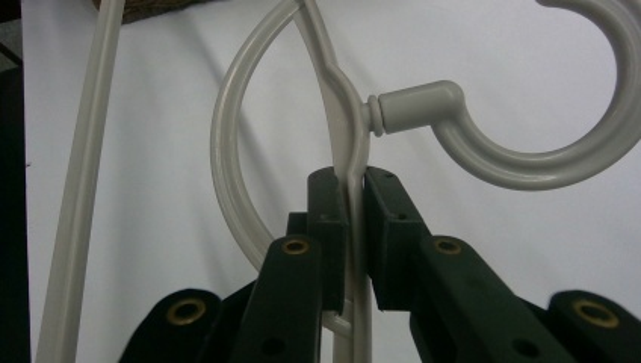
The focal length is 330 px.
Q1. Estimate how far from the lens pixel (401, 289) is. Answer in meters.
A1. I'd estimate 0.078 meters.

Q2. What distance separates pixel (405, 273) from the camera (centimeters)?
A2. I'd estimate 7.7 centimeters.

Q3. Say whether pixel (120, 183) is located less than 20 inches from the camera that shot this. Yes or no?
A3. yes

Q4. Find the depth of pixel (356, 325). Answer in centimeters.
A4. 8.9 centimeters, roughly.

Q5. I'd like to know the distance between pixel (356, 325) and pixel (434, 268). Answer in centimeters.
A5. Roughly 3.5 centimeters in a straight line.

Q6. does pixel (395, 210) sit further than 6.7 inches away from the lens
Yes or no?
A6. no

